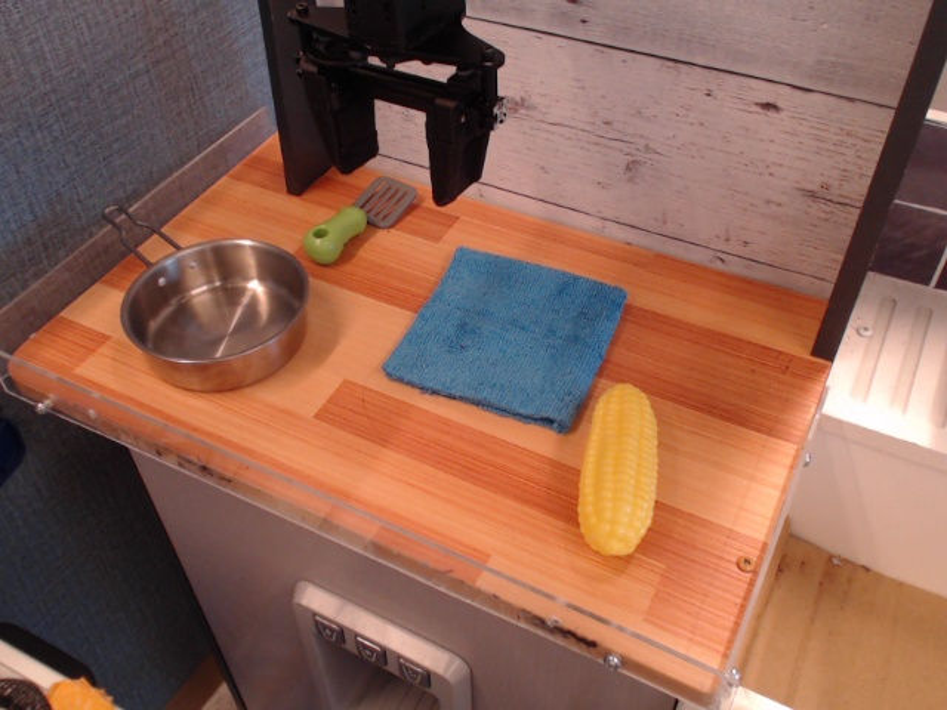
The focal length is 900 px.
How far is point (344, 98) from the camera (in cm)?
38.9
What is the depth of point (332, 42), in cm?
38.3
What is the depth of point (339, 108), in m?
0.389
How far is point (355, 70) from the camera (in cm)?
37.8
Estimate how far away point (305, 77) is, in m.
0.380
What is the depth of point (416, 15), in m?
0.347
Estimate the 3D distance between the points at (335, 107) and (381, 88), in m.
0.025
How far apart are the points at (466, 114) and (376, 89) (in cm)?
4.6
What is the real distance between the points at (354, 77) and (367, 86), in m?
0.007
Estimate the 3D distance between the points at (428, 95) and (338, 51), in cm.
5.1
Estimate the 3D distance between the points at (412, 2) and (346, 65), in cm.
5.1
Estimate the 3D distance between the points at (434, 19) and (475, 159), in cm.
5.9
